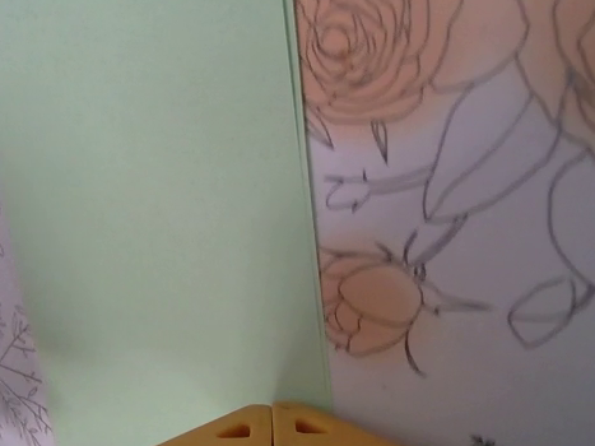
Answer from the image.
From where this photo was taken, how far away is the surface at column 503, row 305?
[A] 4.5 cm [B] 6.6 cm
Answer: B
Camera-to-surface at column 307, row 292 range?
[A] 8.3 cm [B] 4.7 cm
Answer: A
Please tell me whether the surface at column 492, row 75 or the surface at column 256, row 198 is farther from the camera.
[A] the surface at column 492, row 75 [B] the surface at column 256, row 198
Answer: B
